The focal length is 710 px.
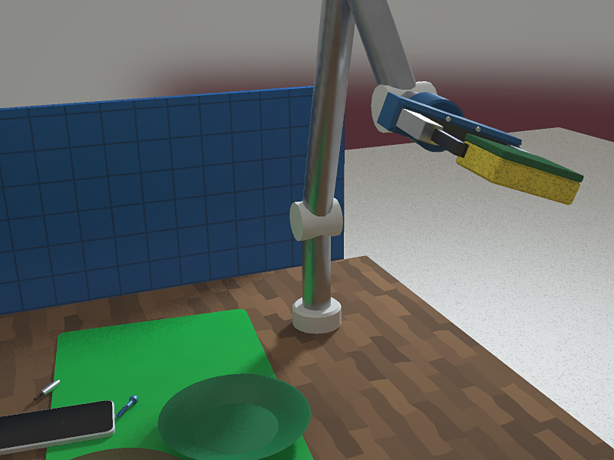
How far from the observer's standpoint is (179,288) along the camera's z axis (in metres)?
1.249

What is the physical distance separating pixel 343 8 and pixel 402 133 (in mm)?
240

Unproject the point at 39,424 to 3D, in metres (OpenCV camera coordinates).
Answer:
(-0.323, 0.235, 0.857)

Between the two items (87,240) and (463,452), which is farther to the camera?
(87,240)

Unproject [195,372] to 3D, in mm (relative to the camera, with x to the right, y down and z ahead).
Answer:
(-154, 197, 979)

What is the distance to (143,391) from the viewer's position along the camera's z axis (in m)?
0.937

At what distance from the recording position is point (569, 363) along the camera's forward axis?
104.91 inches

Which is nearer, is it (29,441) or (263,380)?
(29,441)

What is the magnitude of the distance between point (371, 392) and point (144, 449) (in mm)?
301

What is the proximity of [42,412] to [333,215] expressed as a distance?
0.469 m

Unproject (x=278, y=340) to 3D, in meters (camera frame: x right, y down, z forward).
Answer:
(-0.042, 0.166, 1.070)

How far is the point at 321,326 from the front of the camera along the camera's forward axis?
3.527 ft

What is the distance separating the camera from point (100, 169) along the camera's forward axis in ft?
4.184

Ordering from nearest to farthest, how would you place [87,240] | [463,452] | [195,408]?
1. [463,452]
2. [195,408]
3. [87,240]

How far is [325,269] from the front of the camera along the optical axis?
3.496ft

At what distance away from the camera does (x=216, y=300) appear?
120.3 cm

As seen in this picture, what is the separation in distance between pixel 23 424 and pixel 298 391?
33.5cm

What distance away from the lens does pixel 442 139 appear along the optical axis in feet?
1.964

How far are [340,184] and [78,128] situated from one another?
526 millimetres

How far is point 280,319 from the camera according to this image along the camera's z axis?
1.134m

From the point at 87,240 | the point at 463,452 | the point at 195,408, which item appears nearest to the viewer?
the point at 463,452

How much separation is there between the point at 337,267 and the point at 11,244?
0.586 meters

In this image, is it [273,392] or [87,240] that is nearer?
[273,392]
